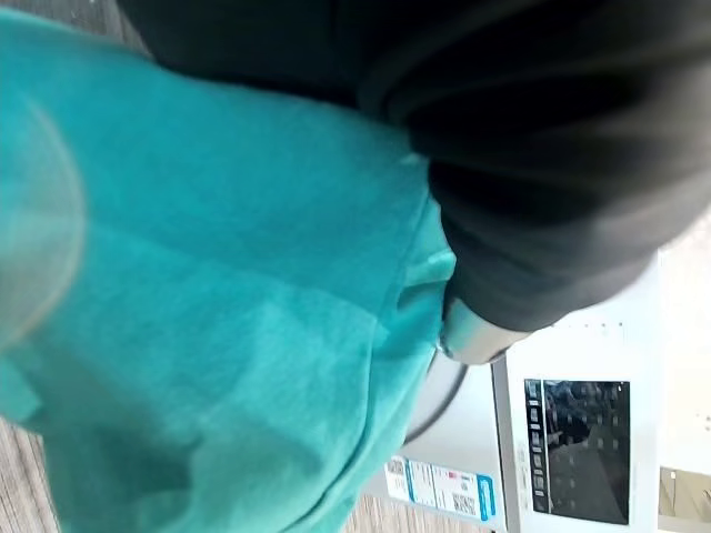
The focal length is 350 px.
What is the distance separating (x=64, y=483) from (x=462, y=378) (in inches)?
13.52

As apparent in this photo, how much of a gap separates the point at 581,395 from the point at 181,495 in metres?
0.35

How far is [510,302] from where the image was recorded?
0.265 feet

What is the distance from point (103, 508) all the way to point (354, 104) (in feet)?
0.42

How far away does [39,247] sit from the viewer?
4.28 inches

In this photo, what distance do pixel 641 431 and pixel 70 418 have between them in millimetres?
422

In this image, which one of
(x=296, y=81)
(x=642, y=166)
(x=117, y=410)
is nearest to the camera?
(x=642, y=166)

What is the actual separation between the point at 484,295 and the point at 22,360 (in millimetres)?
143

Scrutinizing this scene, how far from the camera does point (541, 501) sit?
376mm

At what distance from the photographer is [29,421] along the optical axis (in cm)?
11.2

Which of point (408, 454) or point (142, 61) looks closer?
point (142, 61)

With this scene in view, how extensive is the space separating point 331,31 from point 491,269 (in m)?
0.05

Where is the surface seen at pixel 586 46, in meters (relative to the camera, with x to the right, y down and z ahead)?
(0.024, -0.026, 0.038)

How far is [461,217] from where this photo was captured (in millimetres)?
66

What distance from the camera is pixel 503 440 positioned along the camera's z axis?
0.38m

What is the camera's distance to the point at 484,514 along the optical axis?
41.2cm

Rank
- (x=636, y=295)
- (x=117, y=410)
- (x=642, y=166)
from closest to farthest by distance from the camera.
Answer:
(x=642, y=166), (x=117, y=410), (x=636, y=295)

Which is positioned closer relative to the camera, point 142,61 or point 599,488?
point 142,61

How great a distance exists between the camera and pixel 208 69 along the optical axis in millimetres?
81

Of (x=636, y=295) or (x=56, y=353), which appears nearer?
(x=56, y=353)

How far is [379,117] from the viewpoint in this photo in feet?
0.21

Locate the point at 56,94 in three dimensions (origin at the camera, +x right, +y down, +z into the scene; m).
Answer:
(-0.093, -0.058, 0.104)

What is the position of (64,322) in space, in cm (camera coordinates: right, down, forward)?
(-9.1, 1.1, 10.6)
